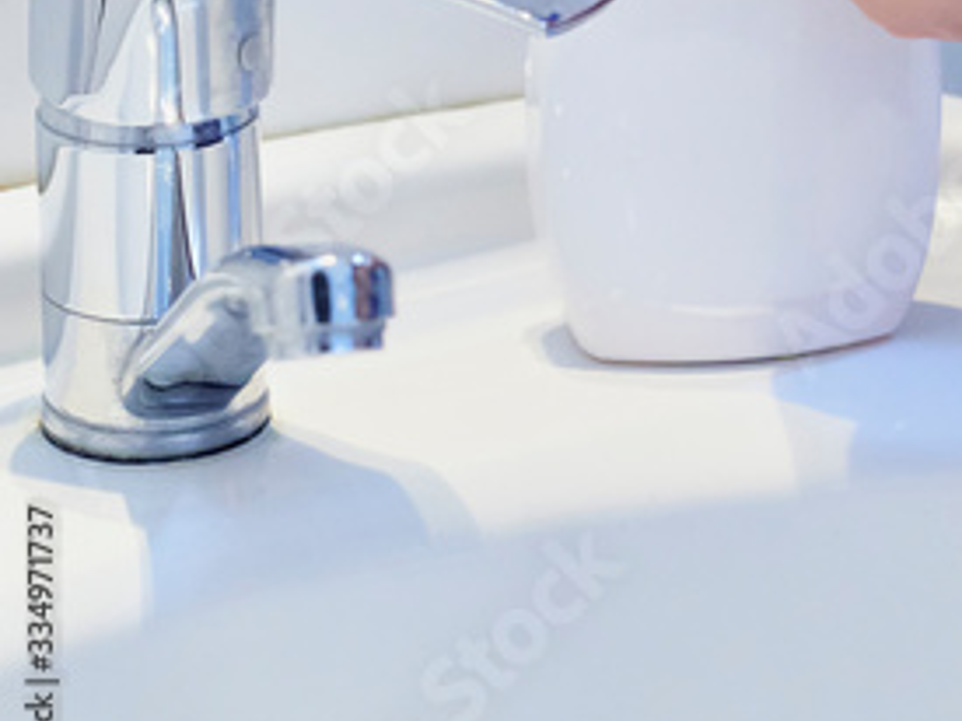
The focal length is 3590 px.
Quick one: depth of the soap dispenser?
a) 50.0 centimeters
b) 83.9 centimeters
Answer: b)
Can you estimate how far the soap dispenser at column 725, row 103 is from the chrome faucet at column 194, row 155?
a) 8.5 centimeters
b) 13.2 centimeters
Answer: b)
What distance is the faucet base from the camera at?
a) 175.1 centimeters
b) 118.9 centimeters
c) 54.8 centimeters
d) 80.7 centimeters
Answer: d)
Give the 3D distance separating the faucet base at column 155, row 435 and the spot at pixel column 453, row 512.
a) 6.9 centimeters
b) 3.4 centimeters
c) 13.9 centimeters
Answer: a)
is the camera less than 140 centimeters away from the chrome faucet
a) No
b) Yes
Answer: b)
